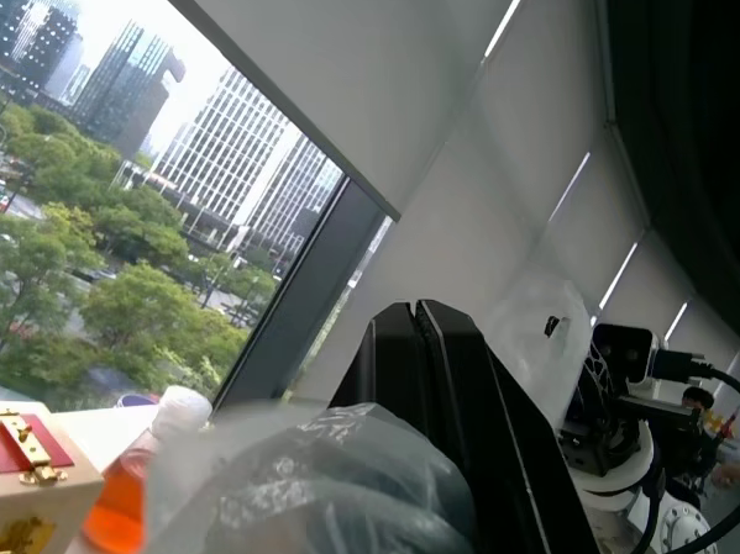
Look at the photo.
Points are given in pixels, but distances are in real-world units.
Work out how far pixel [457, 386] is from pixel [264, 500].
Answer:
2.9 cm
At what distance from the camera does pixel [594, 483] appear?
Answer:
27.2 cm
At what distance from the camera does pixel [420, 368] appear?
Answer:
7.2 cm
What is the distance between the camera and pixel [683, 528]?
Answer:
29.2 cm
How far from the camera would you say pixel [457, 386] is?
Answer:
6.7 cm
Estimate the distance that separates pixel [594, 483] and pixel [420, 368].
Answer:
25.4 cm
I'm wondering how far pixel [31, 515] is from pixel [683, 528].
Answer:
39.1 cm
